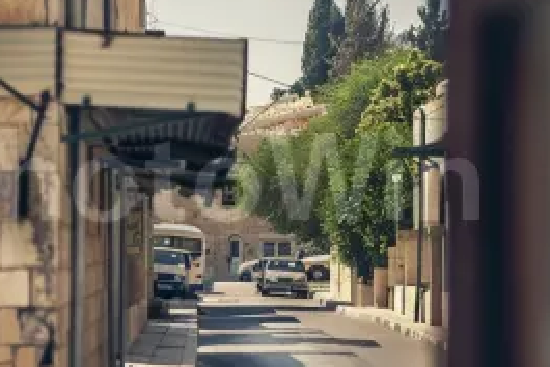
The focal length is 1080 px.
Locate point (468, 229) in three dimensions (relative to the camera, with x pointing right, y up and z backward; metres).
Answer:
(0.45, -0.11, -2.59)

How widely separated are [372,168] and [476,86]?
34.6 meters

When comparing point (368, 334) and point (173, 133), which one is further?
point (368, 334)

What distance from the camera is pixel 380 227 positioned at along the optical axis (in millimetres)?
36778

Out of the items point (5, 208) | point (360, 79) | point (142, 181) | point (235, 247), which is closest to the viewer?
point (5, 208)

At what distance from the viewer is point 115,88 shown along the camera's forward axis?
357 inches

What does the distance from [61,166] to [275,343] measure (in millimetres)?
14682

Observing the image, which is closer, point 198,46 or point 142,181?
point 198,46

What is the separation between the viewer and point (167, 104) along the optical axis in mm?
9095

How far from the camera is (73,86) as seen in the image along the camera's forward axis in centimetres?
899

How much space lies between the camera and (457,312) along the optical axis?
2.64 m

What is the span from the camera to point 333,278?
48696 mm

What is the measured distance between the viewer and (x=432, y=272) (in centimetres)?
2751

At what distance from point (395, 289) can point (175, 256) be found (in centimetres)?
853

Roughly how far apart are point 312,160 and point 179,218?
26.6 meters

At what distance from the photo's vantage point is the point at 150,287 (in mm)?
28733

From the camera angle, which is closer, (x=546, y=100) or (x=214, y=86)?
(x=546, y=100)

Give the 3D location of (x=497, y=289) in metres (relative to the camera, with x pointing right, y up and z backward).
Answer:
(0.50, -0.24, -2.49)

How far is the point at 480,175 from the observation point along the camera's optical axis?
99.3 inches

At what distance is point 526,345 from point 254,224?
73.1 metres

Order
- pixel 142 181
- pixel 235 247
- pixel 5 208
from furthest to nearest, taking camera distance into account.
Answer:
1. pixel 235 247
2. pixel 142 181
3. pixel 5 208

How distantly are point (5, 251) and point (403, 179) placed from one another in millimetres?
25403

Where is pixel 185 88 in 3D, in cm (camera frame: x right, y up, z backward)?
(-76, 81, -913)
